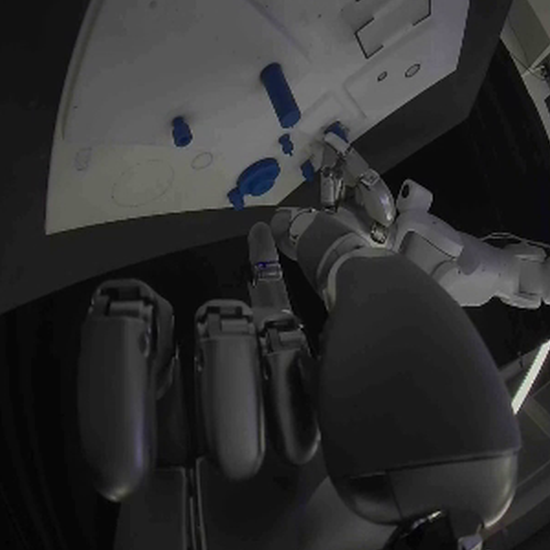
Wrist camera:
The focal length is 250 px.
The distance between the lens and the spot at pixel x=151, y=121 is 0.148 metres.
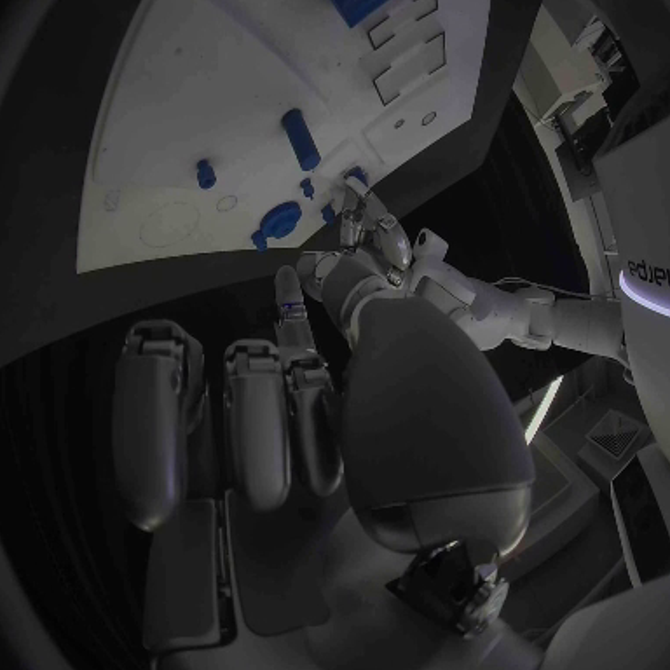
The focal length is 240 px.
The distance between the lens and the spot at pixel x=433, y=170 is 0.479 metres.
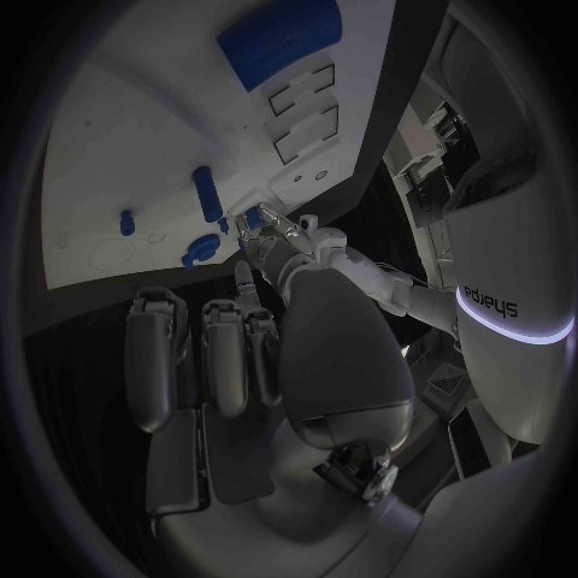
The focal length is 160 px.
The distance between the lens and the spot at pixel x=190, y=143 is 0.088 metres.
